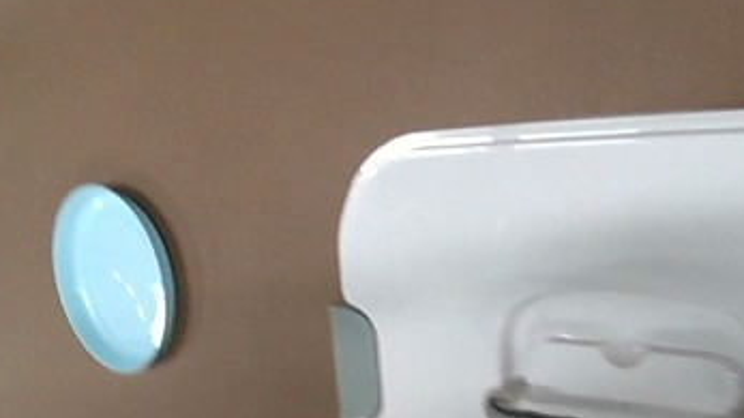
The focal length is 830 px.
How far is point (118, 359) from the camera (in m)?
0.854
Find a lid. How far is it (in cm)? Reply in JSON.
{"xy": [717, 359], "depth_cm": 33.4}
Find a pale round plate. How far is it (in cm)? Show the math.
Pixel: (112, 264)
Opposite edges: (83, 184), (144, 368)
Apparent size = √((144 − 83)² + (368 − 184)²) = 194 px
Physical size ≈ 19.0 cm
Depth = focal length × physical size ÷ apparent size = 830 × 19.0 ÷ 194 = 81.3 cm
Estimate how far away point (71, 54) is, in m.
0.801
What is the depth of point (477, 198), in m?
0.384
